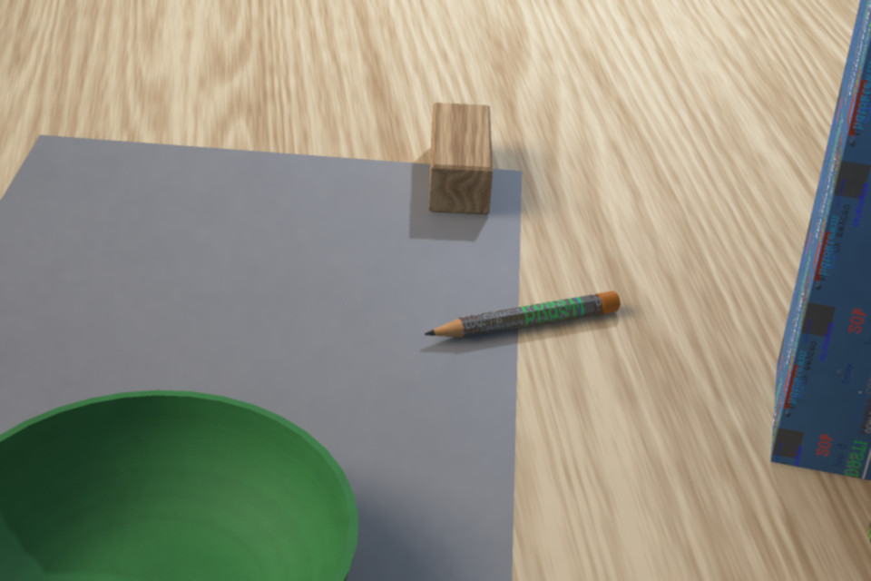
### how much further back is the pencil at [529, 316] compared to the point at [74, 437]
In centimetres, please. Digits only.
11.2

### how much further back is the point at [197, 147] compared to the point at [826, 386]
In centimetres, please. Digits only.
20.7

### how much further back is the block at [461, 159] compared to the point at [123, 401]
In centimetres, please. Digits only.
18.0

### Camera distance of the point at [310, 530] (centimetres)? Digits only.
49.9

